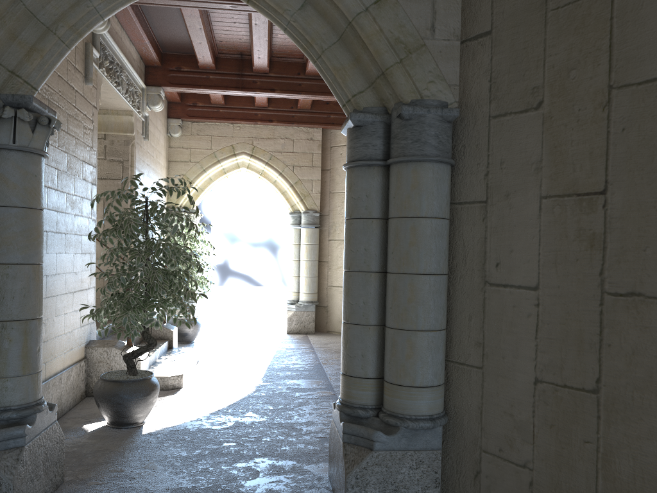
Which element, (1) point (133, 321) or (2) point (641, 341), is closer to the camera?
(2) point (641, 341)

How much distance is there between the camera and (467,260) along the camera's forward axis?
239cm

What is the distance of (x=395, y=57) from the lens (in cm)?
232

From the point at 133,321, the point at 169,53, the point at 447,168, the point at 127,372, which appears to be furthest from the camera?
the point at 169,53

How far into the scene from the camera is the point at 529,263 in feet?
7.03

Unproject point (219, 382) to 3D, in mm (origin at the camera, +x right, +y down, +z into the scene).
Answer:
(-953, 951, 4949)

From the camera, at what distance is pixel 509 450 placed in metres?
2.21

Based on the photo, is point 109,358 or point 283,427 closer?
point 283,427

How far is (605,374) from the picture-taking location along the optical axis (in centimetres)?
190

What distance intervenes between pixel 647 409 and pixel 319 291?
22.0 feet

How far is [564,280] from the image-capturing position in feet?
6.64

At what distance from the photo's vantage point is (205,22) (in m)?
5.16

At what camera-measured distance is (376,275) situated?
8.09ft

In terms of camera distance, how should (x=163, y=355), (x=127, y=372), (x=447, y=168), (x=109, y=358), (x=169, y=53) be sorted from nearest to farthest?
(x=447, y=168) → (x=127, y=372) → (x=109, y=358) → (x=163, y=355) → (x=169, y=53)

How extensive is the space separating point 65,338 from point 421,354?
2690 millimetres

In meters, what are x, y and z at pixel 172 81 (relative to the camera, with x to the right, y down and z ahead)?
(-1.72, -2.11, 6.26)

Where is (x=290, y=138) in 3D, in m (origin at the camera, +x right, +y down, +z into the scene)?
(-0.53, -1.89, 8.04)

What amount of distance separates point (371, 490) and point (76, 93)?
11.0ft

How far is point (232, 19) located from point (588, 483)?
196 inches

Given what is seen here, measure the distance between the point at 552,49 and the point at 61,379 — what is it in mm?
3455

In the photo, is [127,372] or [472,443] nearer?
[472,443]

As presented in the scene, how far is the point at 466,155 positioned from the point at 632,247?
2.64ft

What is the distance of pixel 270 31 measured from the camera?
5540mm
